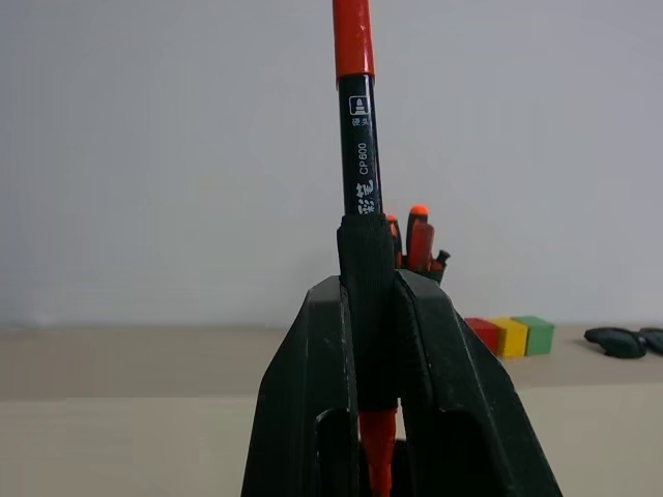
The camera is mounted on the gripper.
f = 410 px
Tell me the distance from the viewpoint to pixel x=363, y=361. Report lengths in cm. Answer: 9.0 cm.
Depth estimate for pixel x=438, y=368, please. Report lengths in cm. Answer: 6.3 cm.
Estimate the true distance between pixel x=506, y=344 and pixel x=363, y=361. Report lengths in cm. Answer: 49.1 cm.
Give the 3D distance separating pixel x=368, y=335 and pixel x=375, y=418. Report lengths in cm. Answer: 1.8 cm.
